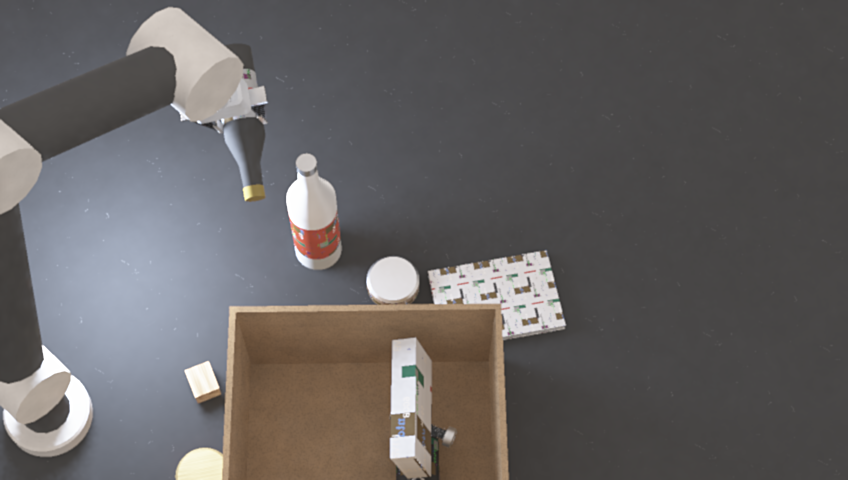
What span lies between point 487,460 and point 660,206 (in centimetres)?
53.8

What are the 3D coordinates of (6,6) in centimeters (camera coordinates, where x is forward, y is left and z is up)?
(261.9, 75.6, 42.3)

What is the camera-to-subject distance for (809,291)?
93.84 inches

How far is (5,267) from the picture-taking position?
180.7 centimetres

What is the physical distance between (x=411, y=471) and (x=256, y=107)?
575mm

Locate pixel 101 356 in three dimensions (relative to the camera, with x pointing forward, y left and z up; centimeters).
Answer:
(232.9, 51.9, -18.8)

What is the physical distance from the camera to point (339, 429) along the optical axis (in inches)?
89.56

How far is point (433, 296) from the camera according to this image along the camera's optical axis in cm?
237.6

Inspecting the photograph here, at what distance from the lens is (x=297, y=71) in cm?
256.2

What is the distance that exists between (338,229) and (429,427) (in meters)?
0.371

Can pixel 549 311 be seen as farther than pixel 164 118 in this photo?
No

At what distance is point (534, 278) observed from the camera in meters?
2.375

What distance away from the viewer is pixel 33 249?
241.0 centimetres

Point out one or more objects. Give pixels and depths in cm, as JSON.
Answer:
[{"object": "bottle", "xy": [314, 216], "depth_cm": 222.5}, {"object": "block", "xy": [203, 382], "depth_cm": 228.0}]

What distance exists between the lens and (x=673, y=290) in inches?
93.83

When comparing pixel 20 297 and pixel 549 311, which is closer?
pixel 20 297

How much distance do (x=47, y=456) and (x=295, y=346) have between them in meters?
0.423

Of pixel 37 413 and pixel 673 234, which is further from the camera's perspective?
pixel 673 234
